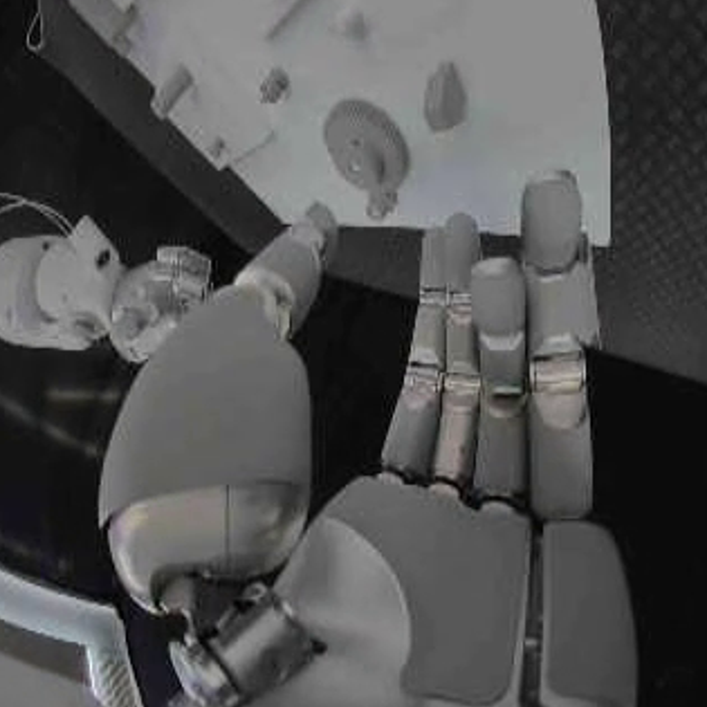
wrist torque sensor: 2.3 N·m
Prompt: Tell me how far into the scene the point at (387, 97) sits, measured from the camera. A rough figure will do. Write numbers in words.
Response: fourteen centimetres

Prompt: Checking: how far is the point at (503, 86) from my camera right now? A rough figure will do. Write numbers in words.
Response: ten centimetres

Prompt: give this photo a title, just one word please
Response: reach

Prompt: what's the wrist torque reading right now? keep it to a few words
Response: 2.3 N·m

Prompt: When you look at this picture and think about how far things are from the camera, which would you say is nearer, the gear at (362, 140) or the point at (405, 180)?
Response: the gear at (362, 140)

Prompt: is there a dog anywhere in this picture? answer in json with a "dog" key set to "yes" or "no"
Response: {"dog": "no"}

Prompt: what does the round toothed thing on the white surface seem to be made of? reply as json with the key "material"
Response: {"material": "plastic"}

